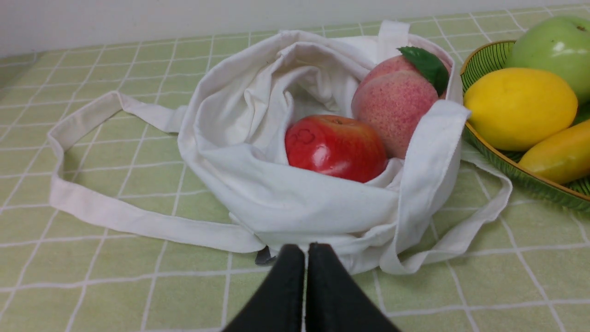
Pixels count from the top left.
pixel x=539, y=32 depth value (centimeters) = 34.3
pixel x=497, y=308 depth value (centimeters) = 24.5
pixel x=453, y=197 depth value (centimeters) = 31.1
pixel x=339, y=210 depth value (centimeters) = 22.7
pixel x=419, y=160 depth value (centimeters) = 22.7
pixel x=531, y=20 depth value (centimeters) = 49.6
